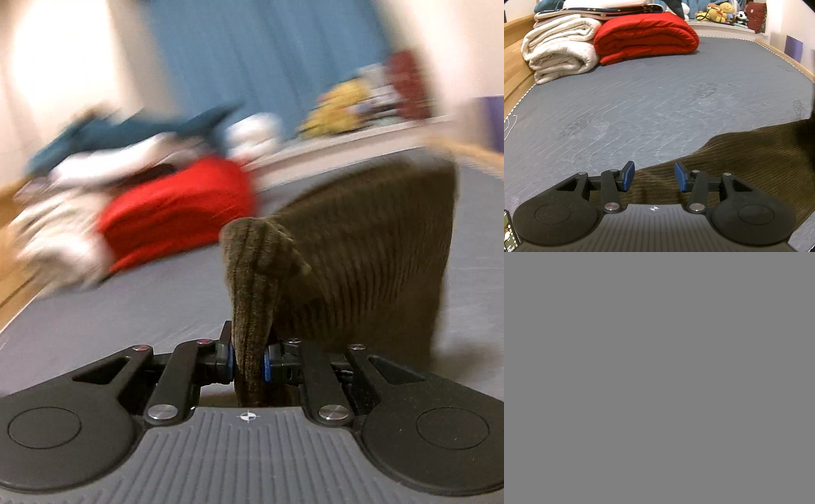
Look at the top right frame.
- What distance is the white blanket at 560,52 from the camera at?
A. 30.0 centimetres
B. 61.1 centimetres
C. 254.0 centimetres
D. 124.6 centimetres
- B
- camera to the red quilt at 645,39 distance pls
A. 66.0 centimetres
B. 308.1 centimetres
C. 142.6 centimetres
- A
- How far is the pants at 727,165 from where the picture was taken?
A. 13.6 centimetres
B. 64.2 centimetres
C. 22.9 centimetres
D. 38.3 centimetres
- C
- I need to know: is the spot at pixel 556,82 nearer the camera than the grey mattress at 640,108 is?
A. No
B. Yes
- A
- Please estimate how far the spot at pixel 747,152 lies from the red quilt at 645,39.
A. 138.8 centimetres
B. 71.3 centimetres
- B
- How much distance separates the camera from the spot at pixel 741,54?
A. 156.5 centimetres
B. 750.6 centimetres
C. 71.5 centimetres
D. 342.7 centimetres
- C
